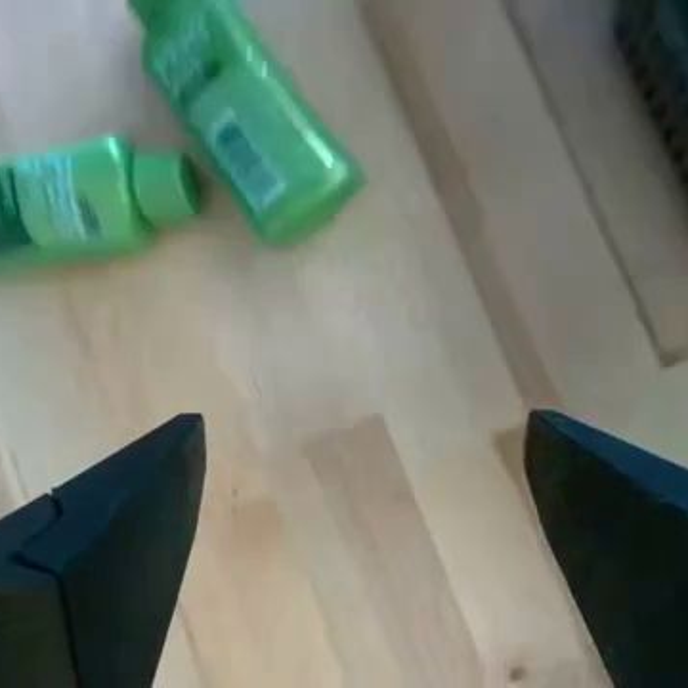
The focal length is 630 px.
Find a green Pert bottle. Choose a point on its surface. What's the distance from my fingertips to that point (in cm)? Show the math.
Where the fingertips would meet: pixel (381, 449), depth ≈ 10.9 cm
Green Pert bottle: pixel (291, 172), depth ≈ 18.5 cm
Forward = object depth − fingertip depth = 18.5 − 10.9 = 7.6 cm
Right of the fingertips ≈ -1.9 cm
Down from the fingertips ≈ -6.9 cm
Straight-line distance = √(forward² + right² + down²) = √(7.6² + (-1.9)² + (-6.9)²) = 10.4 cm
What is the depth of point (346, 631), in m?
0.206
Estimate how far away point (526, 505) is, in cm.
20.0
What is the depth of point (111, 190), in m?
0.196
